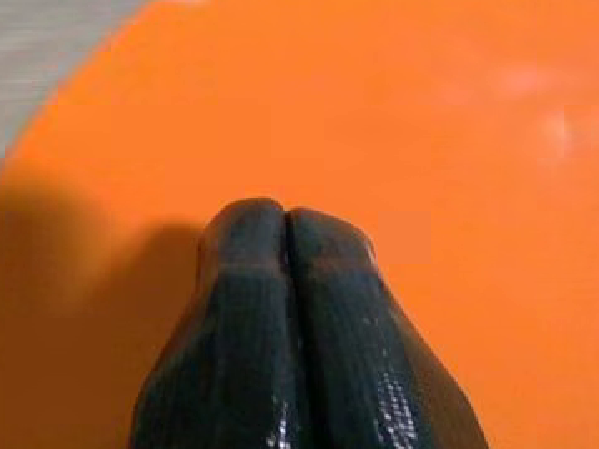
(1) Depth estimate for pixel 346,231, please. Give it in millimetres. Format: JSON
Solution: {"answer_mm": 90}
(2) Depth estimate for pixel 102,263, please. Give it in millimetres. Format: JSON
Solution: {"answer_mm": 117}
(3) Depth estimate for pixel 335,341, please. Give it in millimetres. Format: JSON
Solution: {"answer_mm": 66}
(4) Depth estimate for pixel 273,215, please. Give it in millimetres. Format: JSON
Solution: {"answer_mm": 94}
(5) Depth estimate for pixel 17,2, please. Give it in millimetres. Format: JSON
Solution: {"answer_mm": 210}
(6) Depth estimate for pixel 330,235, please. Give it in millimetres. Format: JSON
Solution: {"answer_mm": 86}
